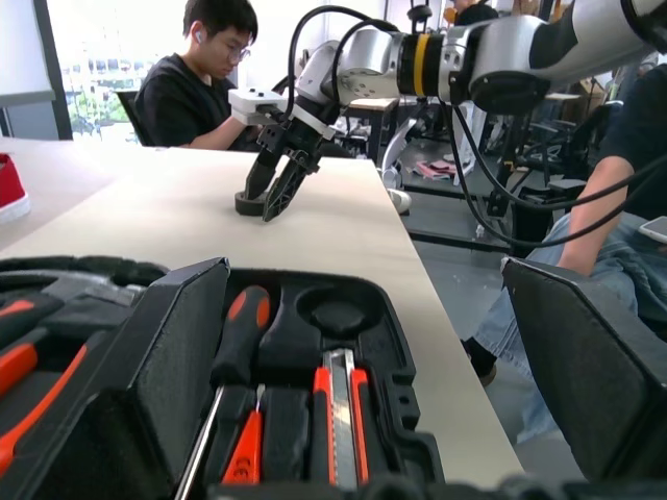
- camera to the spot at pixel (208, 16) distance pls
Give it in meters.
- approx. 1.13 m
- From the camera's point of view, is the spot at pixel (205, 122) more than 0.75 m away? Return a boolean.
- true
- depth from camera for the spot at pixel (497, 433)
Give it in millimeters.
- approx. 213 mm
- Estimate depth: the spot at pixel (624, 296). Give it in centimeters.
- approx. 88 cm
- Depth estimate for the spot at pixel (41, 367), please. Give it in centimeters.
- approx. 21 cm
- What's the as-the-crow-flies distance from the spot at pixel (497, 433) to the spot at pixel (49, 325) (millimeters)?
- approx. 252 mm
